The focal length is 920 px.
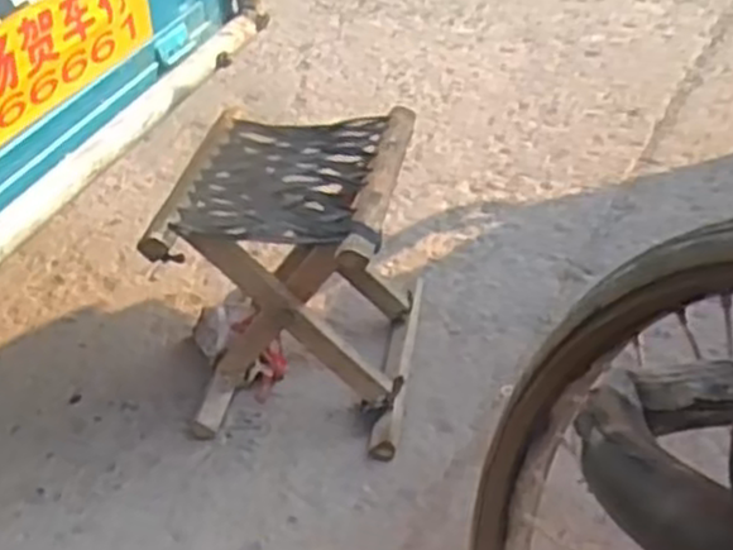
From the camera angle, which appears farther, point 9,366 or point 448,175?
point 448,175

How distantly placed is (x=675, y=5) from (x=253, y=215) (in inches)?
56.98

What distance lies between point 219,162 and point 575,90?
89.7 cm

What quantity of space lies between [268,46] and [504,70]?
1.761ft

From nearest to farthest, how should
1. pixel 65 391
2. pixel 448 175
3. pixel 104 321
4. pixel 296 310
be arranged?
pixel 296 310 → pixel 65 391 → pixel 104 321 → pixel 448 175

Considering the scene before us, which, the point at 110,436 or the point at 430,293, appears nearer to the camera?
the point at 110,436

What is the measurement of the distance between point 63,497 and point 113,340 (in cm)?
27.1

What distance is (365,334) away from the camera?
3.883ft

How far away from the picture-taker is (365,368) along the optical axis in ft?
3.459

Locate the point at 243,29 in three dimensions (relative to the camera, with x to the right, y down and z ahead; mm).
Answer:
(-146, -290, 1078)

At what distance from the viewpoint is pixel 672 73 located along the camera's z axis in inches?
68.61

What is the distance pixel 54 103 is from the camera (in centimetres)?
83.0

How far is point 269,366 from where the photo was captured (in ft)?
3.637

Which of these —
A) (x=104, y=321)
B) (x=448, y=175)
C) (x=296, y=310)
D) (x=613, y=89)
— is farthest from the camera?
(x=613, y=89)

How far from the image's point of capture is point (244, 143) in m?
1.076

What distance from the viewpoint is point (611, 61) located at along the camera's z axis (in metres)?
1.808

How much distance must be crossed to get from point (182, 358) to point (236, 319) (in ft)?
0.302

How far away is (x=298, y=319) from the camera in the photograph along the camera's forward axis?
1.011m

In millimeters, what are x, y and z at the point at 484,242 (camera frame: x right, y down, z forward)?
(169, -47, 1330)

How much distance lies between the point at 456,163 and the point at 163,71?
66.6 centimetres

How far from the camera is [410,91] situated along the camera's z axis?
1777 millimetres

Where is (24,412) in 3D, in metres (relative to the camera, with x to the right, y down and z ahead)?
(-0.419, 0.169, 1.101)

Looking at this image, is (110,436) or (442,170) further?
(442,170)
